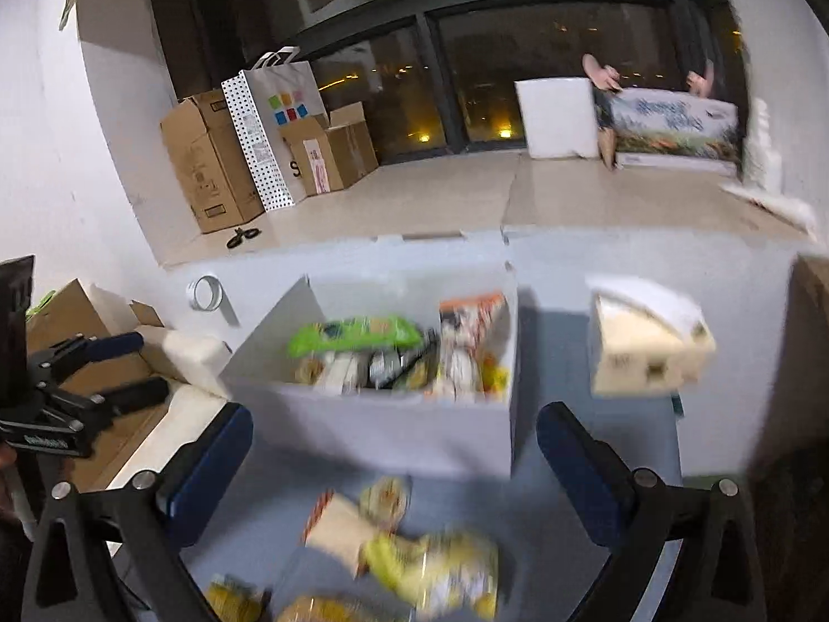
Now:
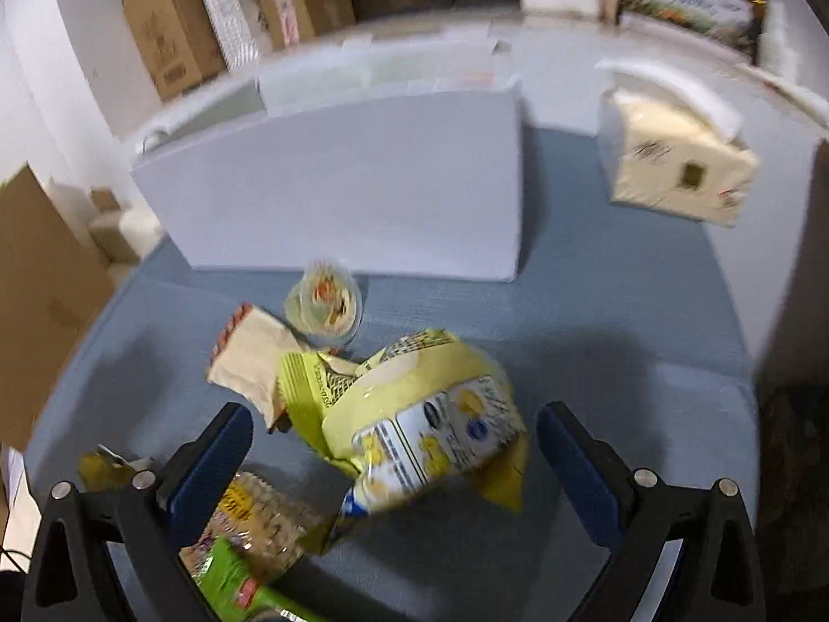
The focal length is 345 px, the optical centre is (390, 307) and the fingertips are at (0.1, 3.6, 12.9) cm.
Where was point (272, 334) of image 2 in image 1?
[352, 519]
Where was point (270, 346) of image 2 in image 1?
[351, 526]
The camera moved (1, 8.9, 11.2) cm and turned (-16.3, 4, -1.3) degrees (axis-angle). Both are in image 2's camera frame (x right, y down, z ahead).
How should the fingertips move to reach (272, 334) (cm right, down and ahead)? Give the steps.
Same point in image 1: (352, 519)
Lens distortion: too large to triangulate
Estimated depth ≈ 18.8 cm
Right of the camera ≈ -6.7 cm
Down from the camera ≈ 1.5 cm
Offset = (right, down, depth) − fingertips = (-6.7, 1.5, 18.8) − (0.1, 3.6, 12.9) = (-6.8, -2.1, 5.9) cm
Is that point where the fingertips would close? no
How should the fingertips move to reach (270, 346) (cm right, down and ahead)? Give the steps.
Same point in image 1: (351, 526)
Lens distortion: too large to triangulate
Estimated depth ≈ 18.2 cm
Right of the camera ≈ -6.6 cm
Down from the camera ≈ 2.1 cm
Offset = (right, down, depth) − fingertips = (-6.6, 2.1, 18.2) − (0.1, 3.6, 12.9) = (-6.7, -1.5, 5.3) cm
Is that point where the fingertips would close? no
